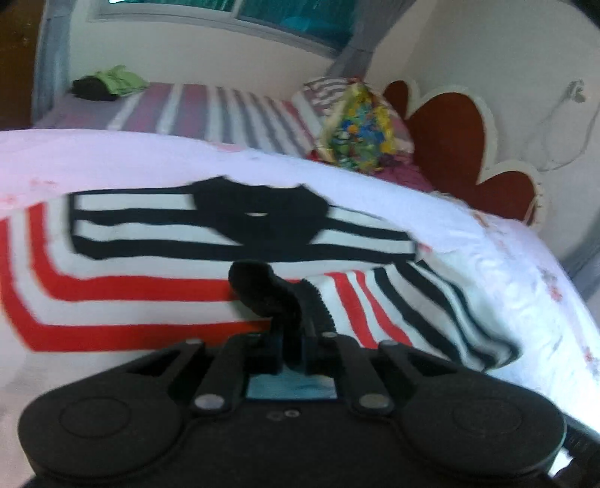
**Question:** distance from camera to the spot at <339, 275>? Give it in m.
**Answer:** approx. 0.232 m

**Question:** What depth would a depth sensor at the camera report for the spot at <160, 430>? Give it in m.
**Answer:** approx. 0.046 m

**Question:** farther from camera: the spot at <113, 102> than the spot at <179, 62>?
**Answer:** no

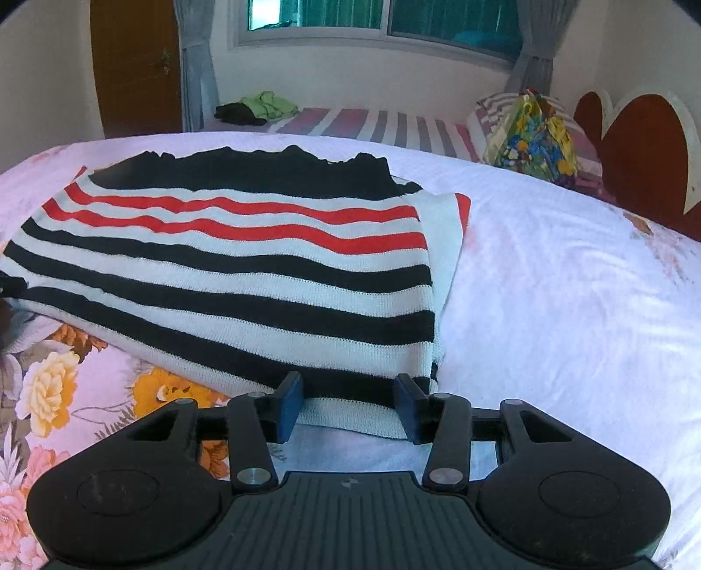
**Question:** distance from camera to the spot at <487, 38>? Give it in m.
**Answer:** approx. 1.207 m

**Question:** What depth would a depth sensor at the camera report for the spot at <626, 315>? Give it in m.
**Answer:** approx. 0.213 m

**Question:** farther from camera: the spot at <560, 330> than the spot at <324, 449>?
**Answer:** yes

